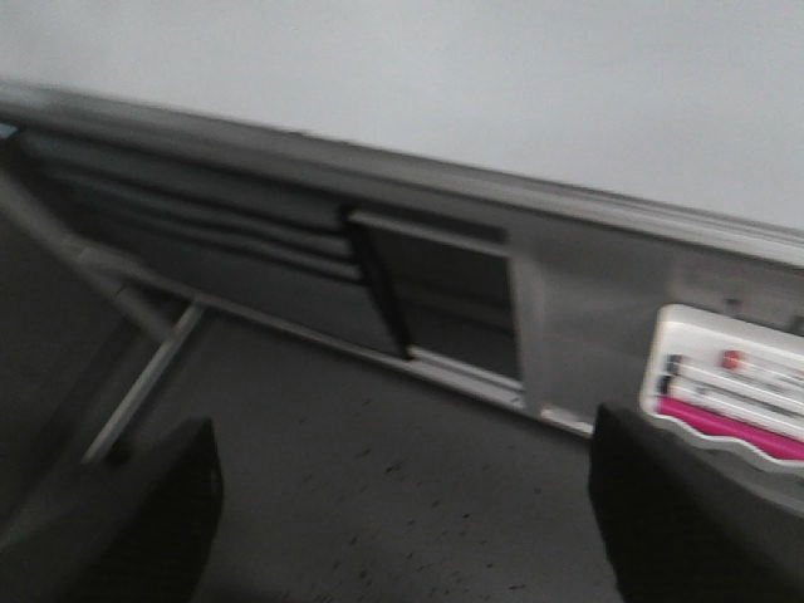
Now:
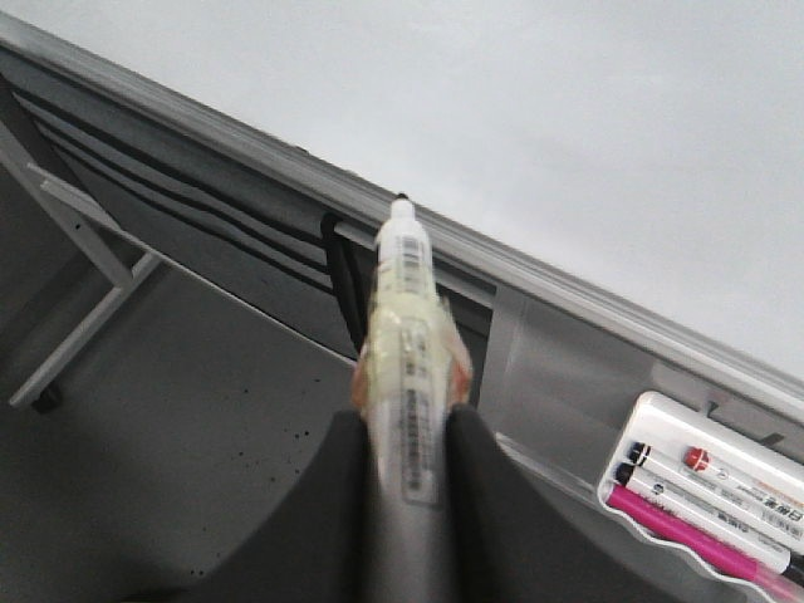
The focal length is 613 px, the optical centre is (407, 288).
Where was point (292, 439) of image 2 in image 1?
[353, 459]
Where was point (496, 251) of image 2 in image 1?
[493, 184]
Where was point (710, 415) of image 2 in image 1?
[733, 315]
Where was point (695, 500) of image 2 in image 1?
[737, 397]
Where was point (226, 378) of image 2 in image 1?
[281, 413]
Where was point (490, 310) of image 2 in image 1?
[505, 261]
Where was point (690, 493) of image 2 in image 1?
[731, 391]
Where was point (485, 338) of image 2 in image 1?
[510, 295]
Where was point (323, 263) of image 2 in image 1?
[348, 253]
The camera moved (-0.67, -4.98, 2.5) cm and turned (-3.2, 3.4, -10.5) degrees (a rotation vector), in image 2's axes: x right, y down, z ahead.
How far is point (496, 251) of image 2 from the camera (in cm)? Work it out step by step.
Same point in image 1: (493, 184)
Lens distortion: small
Without the rotation = (493, 184) rotated by (3.2, -3.4, 10.5) degrees = (478, 164)
Disparity in y = 164 − 251 = -87 px
Pixels from centre = 164 − 288 = -124 px
Depth = (focal length × move down − pixels from centre × move ahead) ÷ disparity = (613 × (-4.98) − (-124) × 2.5) ÷ (-87) = (-3052.74 − (-310)) ÷ (-87) = -2742.74 ÷ (-87) = 31.5 cm
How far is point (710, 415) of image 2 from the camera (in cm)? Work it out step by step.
Same point in image 1: (733, 315)
Lens distortion: small
Without the rotation = (733, 315) rotated by (3.2, -3.4, 10.5) degrees = (680, 334)
Disparity in y = 334 − 415 = -81 px
Pixels from centre = 334 − 288 = 46 px
Depth = (focal length × move down − pixels from centre × move ahead) ÷ disparity = (613 × (-4.98) − 46 × 2.5) ÷ (-81) = (-3052.74 − 115) ÷ (-81) = -3167.74 ÷ (-81) = 39.1 cm
